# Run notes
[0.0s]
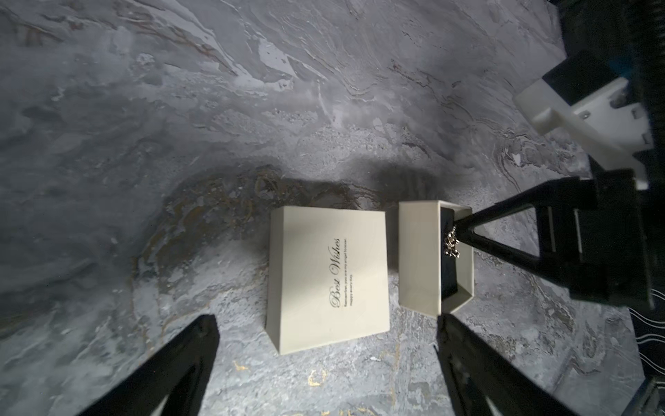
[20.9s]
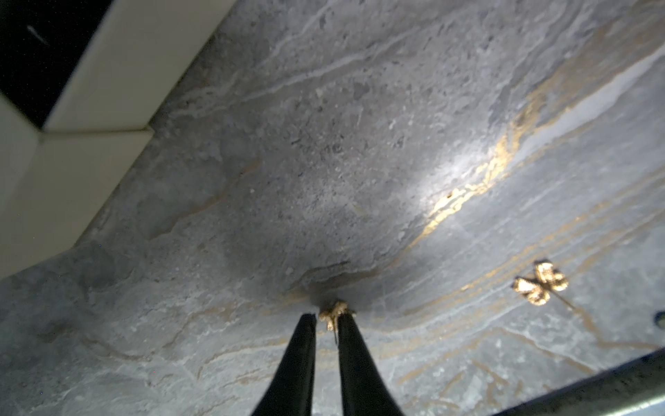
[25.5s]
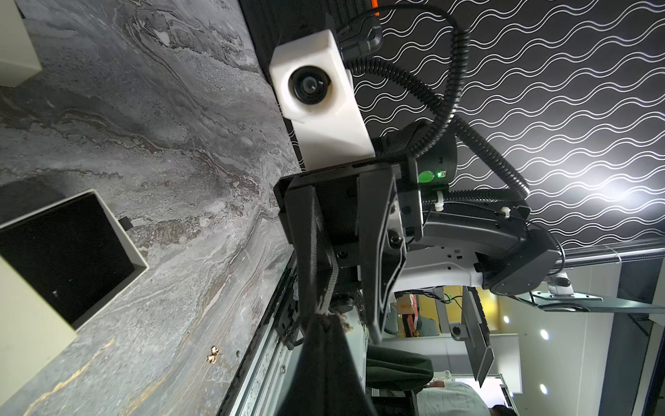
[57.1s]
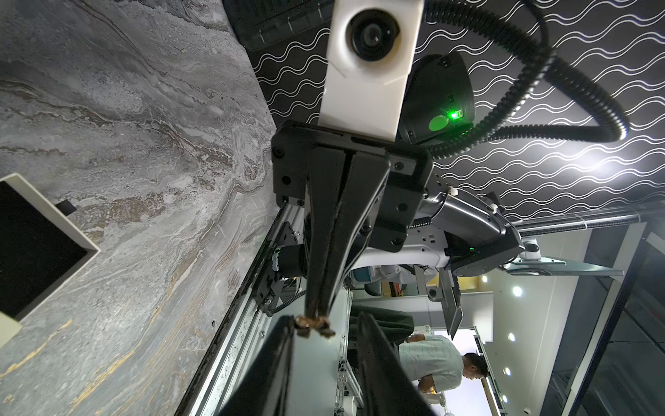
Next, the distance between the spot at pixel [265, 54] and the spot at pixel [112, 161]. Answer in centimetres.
Measured point to point, the spot at pixel [265, 54] and the spot at pixel [112, 161] are 44.9 centimetres apart.

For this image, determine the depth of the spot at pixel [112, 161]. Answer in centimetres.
The range from the camera to the spot at pixel [112, 161] is 24.1 centimetres.

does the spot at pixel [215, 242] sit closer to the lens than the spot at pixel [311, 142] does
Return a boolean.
false

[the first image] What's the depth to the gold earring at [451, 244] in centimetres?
Measured from the camera, the gold earring at [451, 244] is 21.7 centimetres away.

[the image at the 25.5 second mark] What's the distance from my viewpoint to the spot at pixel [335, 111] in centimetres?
The distance between the lens and the spot at pixel [335, 111] is 14.1 centimetres.

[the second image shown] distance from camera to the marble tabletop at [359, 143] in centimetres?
The depth of the marble tabletop at [359, 143] is 8.4 centimetres.

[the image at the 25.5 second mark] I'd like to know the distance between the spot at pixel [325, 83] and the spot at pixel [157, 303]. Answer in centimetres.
As the crow flies, the spot at pixel [325, 83] to the spot at pixel [157, 303] is 25.3 centimetres.

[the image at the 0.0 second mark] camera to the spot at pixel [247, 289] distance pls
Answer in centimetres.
The spot at pixel [247, 289] sits 15.9 centimetres from the camera.

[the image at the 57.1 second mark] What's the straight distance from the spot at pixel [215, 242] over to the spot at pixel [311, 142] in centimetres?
The vector from the spot at pixel [215, 242] to the spot at pixel [311, 142] has a length of 28.9 centimetres.

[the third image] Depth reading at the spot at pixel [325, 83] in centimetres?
The z-distance from the camera to the spot at pixel [325, 83] is 13.4 centimetres.

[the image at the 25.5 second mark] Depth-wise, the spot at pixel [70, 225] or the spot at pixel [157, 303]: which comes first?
Between the spot at pixel [70, 225] and the spot at pixel [157, 303], the one more in the foreground is the spot at pixel [70, 225].

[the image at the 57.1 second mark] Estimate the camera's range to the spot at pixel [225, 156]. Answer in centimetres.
By my estimate, the spot at pixel [225, 156] is 41.2 centimetres from the camera.

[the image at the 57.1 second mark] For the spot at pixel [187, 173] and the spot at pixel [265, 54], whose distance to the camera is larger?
From the camera's viewpoint, the farther of the spot at pixel [187, 173] and the spot at pixel [265, 54] is the spot at pixel [265, 54].

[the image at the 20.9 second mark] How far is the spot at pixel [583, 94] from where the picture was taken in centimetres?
The spot at pixel [583, 94] has a depth from the camera of 7.1 centimetres.

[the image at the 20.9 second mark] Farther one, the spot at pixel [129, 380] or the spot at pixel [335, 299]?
As for the spot at pixel [129, 380] and the spot at pixel [335, 299], the farther away is the spot at pixel [129, 380].

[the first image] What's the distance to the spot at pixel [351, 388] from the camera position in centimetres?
The image puts the spot at pixel [351, 388] at a depth of 18.2 centimetres.

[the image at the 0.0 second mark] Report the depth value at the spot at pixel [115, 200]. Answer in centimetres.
Looking through the camera, the spot at pixel [115, 200] is about 13.4 centimetres away.

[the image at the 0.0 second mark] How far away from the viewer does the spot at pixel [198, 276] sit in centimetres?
Seen from the camera, the spot at pixel [198, 276] lies at a depth of 14.7 centimetres.

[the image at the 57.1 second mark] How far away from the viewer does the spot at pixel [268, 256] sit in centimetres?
The camera sees the spot at pixel [268, 256] at a depth of 48.2 centimetres.

